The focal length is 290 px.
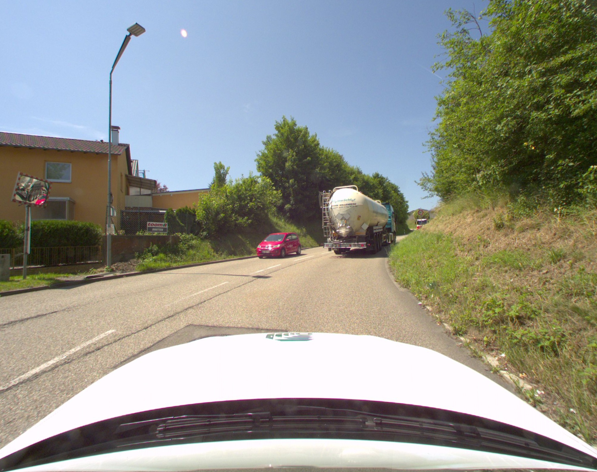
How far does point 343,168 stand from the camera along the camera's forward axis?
44.5 metres

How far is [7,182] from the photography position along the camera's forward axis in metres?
15.4

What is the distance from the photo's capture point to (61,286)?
26.6ft

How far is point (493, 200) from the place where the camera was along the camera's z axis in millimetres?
8382

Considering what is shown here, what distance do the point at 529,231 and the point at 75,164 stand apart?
2186 cm

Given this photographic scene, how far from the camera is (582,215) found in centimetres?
439

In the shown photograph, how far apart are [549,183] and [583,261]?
283 centimetres

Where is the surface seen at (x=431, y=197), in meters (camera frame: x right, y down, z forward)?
(8.03, -2.36, 17.72)

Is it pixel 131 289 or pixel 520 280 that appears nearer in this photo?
pixel 520 280

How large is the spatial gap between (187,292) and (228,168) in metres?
16.2

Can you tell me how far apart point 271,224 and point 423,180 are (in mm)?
14362

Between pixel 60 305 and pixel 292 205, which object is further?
pixel 292 205

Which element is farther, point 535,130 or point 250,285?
point 250,285

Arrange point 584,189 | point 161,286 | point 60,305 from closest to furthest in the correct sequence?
point 584,189, point 60,305, point 161,286

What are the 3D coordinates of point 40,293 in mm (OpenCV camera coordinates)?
(-7026, 1542, 7498)

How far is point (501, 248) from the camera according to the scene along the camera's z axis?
18.8 ft

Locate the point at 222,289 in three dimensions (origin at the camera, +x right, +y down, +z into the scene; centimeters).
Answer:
(-219, 148, 808)

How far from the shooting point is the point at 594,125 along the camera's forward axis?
4668 millimetres

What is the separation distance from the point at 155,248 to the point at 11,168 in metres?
11.0

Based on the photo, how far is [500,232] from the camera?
6.43 metres

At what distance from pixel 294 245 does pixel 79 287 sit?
11.7 m

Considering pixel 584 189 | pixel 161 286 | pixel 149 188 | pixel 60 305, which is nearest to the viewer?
pixel 584 189

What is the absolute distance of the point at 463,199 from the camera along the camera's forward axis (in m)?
10.9
